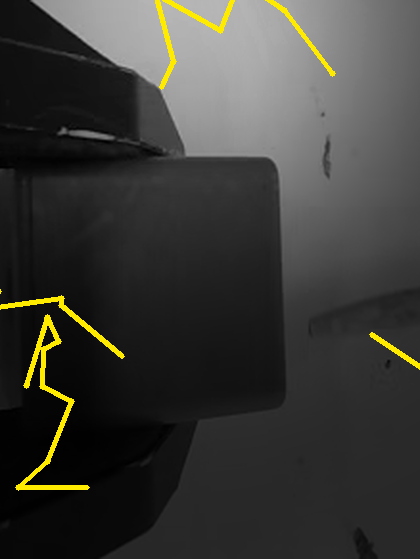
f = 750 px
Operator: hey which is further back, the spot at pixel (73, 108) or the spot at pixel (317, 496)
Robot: the spot at pixel (317, 496)
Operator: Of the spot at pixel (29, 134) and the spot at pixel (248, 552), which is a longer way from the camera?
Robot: the spot at pixel (248, 552)
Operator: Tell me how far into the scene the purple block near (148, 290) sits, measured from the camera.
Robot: approximately 7.9 cm
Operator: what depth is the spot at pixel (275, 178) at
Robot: approximately 8.6 cm
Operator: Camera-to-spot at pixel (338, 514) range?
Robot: approximately 11.7 cm
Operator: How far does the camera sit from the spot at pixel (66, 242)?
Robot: approximately 7.6 cm
